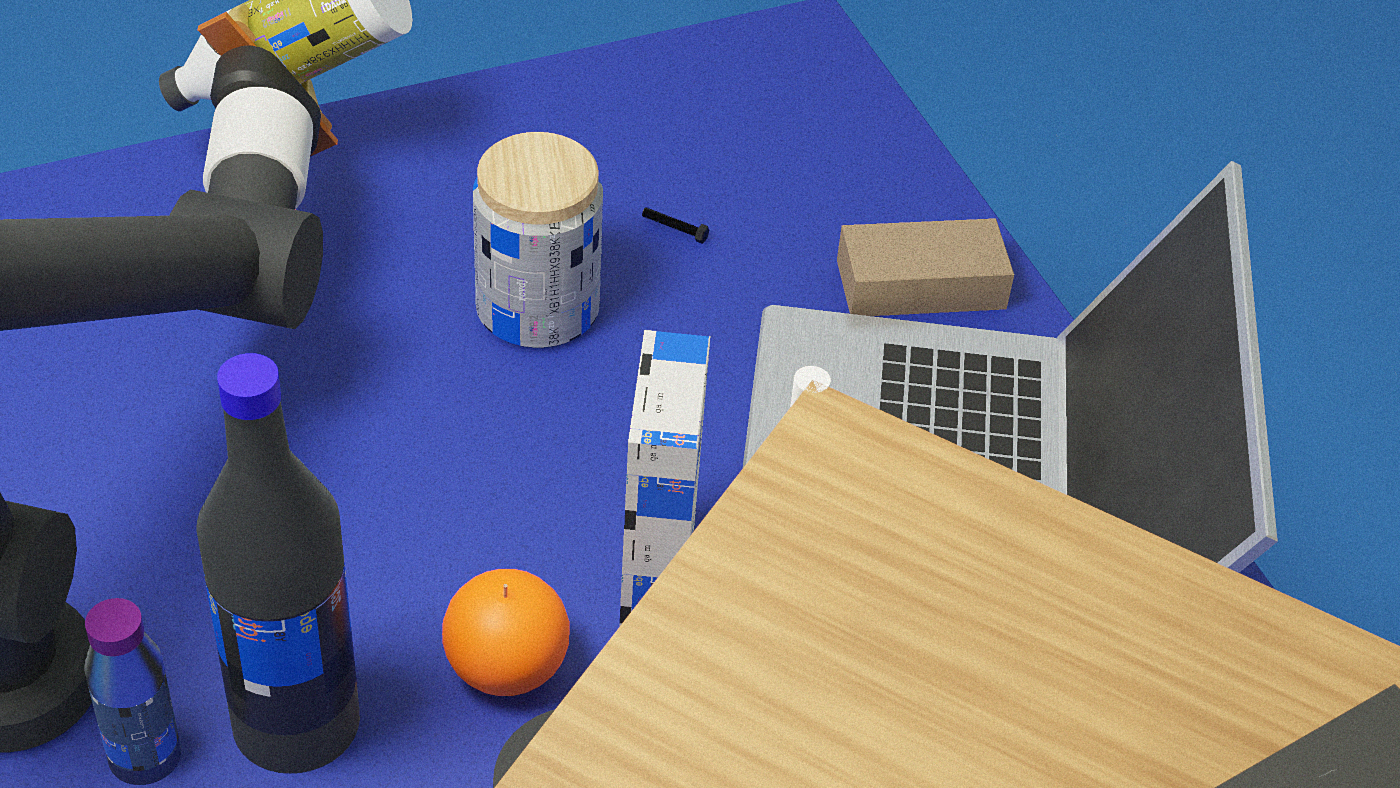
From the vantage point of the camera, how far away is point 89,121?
280.2cm

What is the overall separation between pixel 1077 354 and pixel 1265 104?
159.6 cm

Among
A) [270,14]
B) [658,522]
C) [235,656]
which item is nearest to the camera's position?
[235,656]

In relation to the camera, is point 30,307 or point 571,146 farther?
point 571,146

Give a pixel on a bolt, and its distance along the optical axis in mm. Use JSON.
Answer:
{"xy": [678, 224], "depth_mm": 1604}

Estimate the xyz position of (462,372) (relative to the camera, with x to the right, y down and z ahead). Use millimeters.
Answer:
(-165, -15, 1501)

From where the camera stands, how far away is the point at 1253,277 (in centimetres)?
272.4

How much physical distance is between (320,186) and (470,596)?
0.462 m

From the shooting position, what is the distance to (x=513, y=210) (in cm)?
142.7

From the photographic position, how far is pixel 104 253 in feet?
3.838

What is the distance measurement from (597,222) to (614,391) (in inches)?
4.70

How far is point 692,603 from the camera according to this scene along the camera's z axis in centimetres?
60.6

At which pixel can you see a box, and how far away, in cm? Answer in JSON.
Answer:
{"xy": [662, 458], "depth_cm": 123.5}

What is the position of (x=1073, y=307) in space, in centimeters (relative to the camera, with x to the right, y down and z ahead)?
(46.2, -10.7, 266.8)

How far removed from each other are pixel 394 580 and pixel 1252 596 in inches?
32.86

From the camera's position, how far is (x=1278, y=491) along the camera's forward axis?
2479 millimetres

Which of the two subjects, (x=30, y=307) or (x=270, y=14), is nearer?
(x=30, y=307)

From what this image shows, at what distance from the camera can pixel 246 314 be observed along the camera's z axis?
4.480 feet

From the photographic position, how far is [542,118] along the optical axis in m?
1.692
